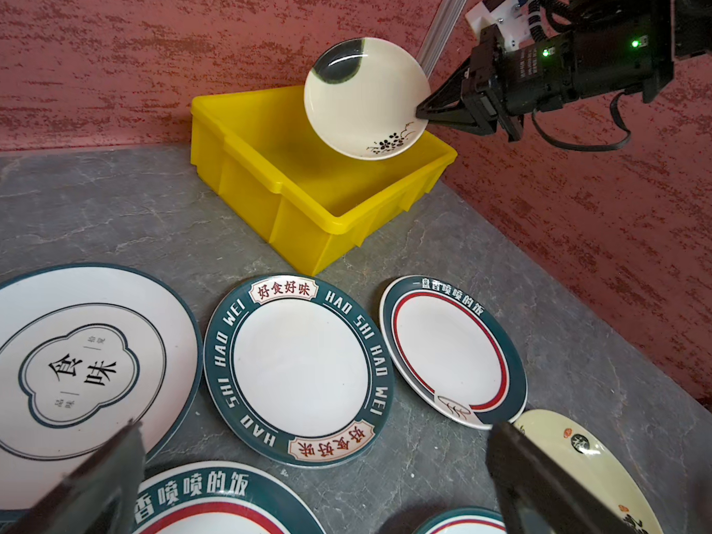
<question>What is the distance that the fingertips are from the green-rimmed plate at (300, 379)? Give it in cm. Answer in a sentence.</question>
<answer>The distance from the fingertips to the green-rimmed plate at (300, 379) is 23.7cm.</answer>
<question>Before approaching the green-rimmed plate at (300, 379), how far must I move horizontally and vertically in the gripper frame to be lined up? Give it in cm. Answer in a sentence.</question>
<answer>In the gripper's frame, pointing the fingers straight at the green-rimmed plate at (300, 379) calls for a shift of 1.1cm left and 16.1cm down.</answer>
